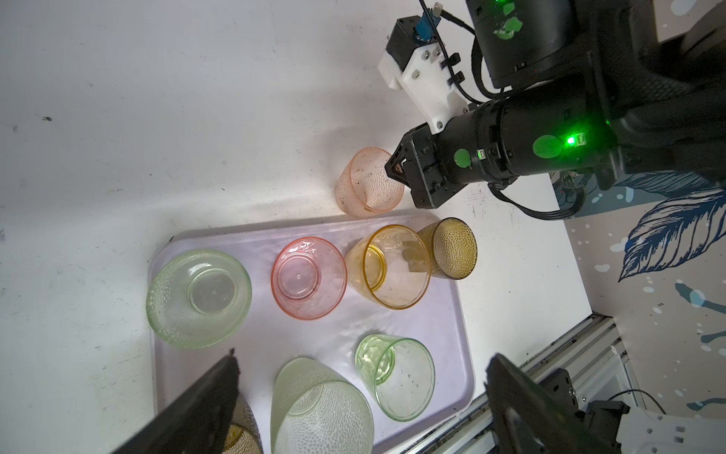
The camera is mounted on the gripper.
Input: Side of the tray at pixel [273, 338] with respect to the end effector: left or right? Reply in plain English.
Output: That's left.
Input: What advance is still needed to bring the fingertips level with the tray at pixel [273, 338]? Reply in plain English.
Output: Something like 5.8 inches.
